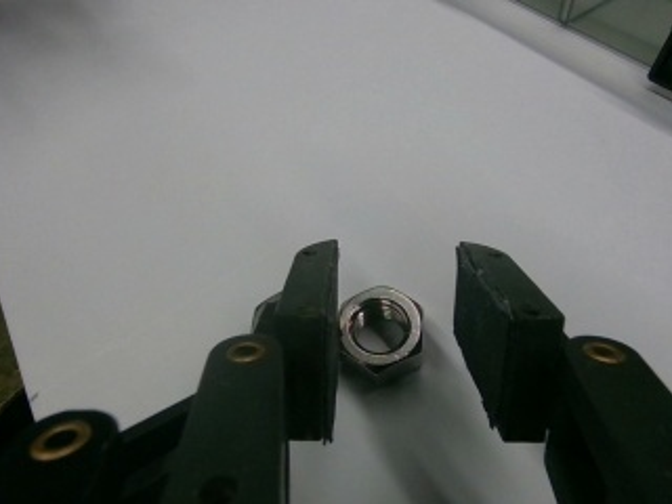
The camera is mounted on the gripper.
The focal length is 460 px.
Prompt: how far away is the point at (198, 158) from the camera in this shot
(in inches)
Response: 6.7 inches.

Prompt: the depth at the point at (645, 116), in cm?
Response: 15.3 centimeters.

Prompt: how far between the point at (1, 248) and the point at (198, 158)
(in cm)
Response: 7.2 centimeters.

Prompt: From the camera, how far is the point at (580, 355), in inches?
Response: 2.5 inches.

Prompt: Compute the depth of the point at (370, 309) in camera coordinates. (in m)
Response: 0.104 meters.

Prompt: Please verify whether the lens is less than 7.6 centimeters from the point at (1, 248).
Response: No.

